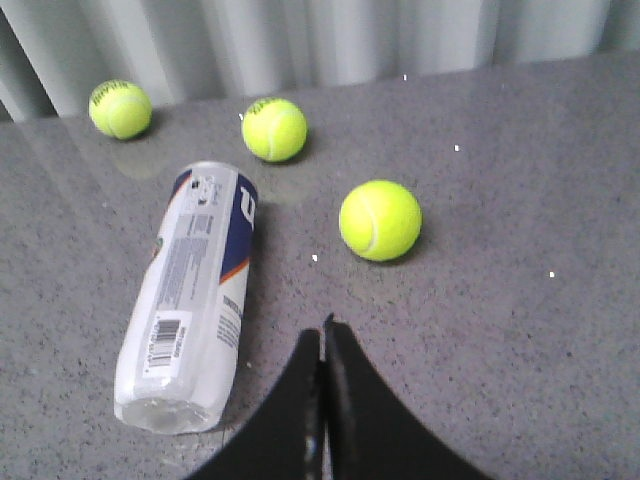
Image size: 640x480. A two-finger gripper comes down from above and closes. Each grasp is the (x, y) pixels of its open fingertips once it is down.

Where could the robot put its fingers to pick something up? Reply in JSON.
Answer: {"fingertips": [[237, 132], [314, 130]]}

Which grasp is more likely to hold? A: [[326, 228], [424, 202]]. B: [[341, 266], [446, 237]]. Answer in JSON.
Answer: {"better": "A", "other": "slips"}

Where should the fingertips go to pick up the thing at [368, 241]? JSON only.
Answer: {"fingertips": [[329, 216], [432, 236]]}

